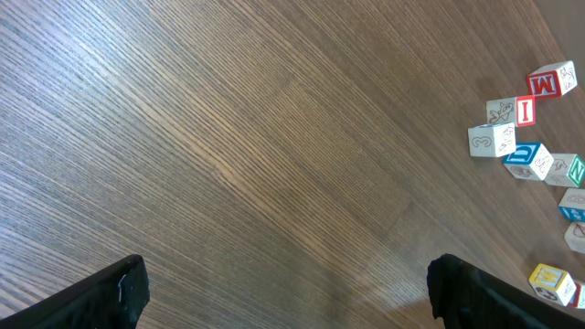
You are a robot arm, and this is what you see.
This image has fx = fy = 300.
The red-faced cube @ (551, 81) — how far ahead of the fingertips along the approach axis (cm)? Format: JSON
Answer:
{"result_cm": 26}
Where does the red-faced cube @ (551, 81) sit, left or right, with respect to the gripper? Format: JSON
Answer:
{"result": "right"}
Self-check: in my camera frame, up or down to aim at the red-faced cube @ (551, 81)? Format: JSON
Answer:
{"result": "up"}
